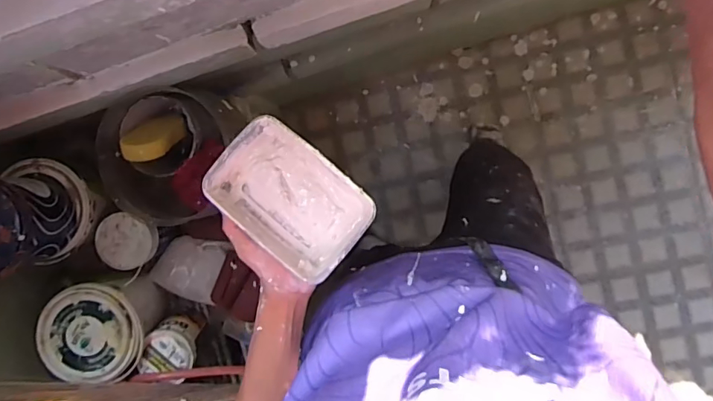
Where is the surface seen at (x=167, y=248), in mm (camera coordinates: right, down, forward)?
(-386, 98, 969)

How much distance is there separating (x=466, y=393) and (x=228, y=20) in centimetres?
60.1

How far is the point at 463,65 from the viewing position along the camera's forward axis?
1498mm

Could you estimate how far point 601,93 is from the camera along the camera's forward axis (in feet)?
4.85

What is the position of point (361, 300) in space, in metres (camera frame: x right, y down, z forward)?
(0.004, 0.108, 0.539)

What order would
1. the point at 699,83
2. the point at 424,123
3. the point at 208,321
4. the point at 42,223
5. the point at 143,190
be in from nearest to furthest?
the point at 699,83 → the point at 42,223 → the point at 143,190 → the point at 208,321 → the point at 424,123

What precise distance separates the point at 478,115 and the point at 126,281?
109.1cm

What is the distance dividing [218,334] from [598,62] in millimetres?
1314

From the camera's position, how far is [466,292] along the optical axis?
0.50m

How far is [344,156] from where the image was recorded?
1.51 metres

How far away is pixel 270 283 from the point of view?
52.0cm

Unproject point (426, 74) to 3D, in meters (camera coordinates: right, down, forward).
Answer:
(0.215, -0.391, 1.505)

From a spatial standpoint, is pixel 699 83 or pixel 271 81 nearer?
pixel 699 83

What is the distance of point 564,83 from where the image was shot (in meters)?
1.50

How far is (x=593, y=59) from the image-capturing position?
1.49 m

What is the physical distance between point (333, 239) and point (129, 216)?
497 mm

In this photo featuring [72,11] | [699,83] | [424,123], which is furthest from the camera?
[424,123]

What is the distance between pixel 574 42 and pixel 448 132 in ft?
1.52

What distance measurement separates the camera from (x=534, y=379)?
1.243 ft

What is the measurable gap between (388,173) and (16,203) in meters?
1.05

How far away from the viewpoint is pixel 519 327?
47.5 cm

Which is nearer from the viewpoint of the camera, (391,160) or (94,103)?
(94,103)
